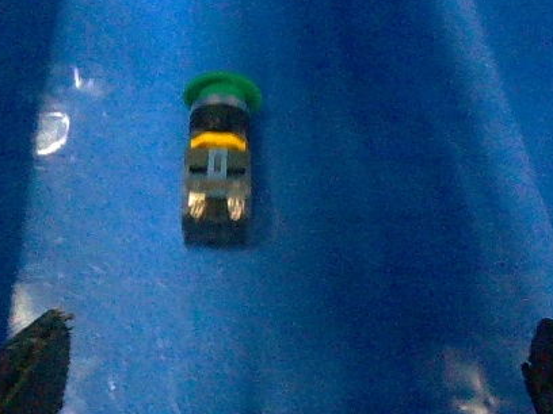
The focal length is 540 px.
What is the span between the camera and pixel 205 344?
0.241 m

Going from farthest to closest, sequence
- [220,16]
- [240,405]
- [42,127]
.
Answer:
[220,16] → [42,127] → [240,405]

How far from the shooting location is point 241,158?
246 mm

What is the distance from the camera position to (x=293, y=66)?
1.055ft

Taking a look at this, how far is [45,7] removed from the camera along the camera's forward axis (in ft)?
1.018

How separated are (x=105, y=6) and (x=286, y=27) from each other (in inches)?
4.31

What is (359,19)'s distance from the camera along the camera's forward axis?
34.8 centimetres

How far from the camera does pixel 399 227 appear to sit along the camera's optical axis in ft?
0.940

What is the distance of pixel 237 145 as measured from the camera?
251mm

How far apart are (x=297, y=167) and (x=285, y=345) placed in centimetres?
9.5

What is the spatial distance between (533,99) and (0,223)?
0.954 ft

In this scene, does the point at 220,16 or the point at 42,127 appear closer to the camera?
the point at 42,127

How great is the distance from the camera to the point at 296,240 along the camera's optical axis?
0.271 meters

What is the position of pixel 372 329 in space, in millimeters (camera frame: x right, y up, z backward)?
(45, -58, -259)

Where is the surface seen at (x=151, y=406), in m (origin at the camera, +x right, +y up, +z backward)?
(-0.053, -0.084, -0.225)

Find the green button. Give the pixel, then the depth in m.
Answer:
(218, 157), 0.244 m

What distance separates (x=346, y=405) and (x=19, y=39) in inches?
10.22
